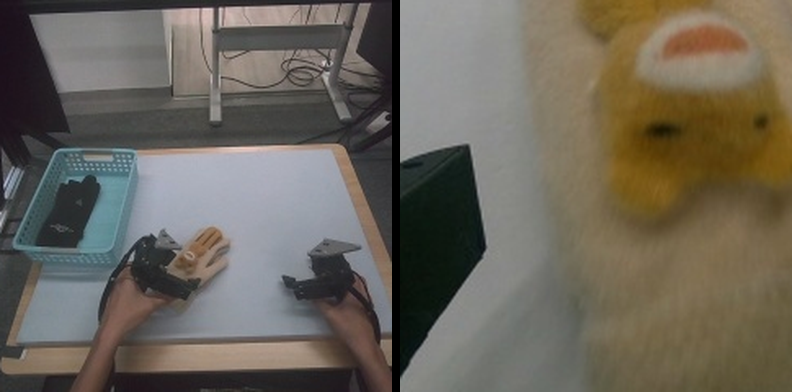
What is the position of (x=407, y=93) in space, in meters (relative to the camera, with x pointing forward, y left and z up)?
(0.160, 0.060, 0.033)

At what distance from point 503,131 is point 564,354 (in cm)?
7.0

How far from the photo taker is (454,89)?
159 mm

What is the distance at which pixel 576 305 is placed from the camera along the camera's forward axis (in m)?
0.13

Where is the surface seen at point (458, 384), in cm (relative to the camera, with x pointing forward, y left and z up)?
(13.0, 3.5, -4.9)

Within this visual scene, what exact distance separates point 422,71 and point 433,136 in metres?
0.03

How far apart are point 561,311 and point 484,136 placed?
6.0 centimetres

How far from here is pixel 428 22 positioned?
0.17m

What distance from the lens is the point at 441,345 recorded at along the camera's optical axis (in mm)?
133

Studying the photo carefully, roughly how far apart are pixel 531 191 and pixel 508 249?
0.02m

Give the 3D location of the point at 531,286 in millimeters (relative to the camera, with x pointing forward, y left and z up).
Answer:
(137, 17, -25)

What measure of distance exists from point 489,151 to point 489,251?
0.03 meters

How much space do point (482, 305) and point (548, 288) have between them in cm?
1.8

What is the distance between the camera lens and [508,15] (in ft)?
0.55

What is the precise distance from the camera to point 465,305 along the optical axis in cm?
13.6

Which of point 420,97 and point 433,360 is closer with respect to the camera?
point 433,360

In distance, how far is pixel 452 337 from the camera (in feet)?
0.44

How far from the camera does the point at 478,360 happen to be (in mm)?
131

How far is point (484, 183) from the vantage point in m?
0.15
